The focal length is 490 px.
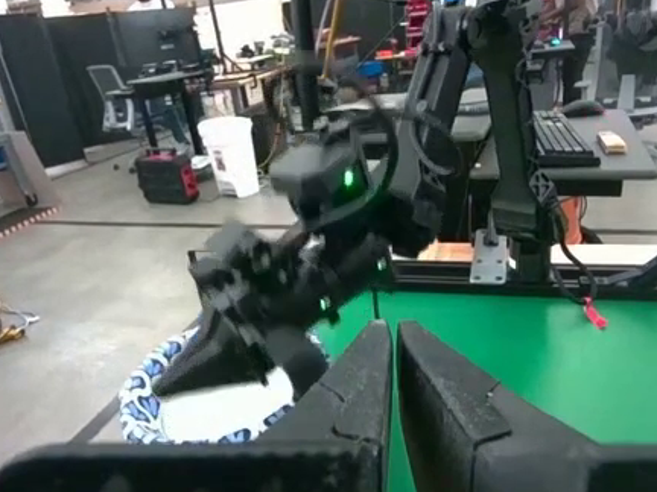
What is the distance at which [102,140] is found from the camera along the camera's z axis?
567.9 cm

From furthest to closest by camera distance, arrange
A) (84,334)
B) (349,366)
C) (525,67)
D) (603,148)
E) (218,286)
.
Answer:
(84,334) → (603,148) → (525,67) → (218,286) → (349,366)

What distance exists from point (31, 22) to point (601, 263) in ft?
19.571

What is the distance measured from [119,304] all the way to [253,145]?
2.117m

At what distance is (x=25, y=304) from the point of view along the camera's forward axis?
2.996 metres

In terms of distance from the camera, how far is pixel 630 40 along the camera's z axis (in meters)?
3.438

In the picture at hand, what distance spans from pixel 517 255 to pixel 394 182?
1.213 feet

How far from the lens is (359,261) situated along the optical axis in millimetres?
393

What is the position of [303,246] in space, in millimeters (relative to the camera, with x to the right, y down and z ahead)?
(-19, 1, 377)

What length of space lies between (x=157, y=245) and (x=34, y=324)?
3.394 ft

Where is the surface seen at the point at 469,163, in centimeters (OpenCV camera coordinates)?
(30.7, -18.0, 106.5)

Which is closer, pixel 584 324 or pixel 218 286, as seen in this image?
pixel 218 286

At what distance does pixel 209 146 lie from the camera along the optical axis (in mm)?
4198

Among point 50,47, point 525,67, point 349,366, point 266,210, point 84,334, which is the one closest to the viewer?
point 349,366

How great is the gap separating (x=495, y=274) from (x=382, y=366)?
0.690m

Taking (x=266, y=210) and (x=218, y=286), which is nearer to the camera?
(x=218, y=286)

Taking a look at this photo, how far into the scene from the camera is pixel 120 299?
2.887m

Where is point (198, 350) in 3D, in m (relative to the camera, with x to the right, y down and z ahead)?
(-0.098, 0.079, 0.376)

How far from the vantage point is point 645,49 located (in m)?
3.437

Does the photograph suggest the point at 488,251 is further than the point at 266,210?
No

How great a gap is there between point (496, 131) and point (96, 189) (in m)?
5.320

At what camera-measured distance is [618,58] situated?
11.593ft

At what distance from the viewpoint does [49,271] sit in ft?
11.185
